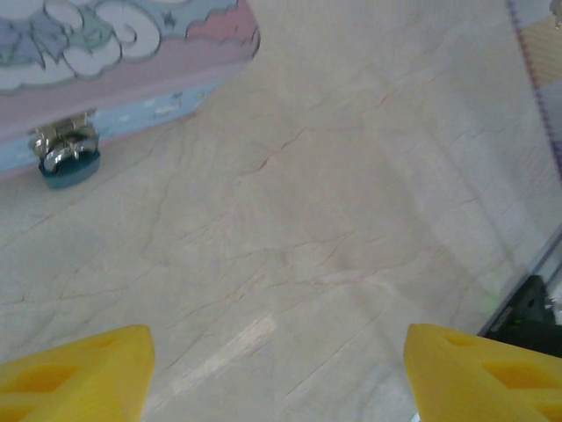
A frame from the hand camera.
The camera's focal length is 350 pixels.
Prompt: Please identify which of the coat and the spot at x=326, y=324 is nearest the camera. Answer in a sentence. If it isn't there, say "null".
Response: null

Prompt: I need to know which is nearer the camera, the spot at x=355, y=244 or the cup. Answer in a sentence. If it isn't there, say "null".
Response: null

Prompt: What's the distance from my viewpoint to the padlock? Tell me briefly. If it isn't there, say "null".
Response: Somewhere near 147 millimeters.

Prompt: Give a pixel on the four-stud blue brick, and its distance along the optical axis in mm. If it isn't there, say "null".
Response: null

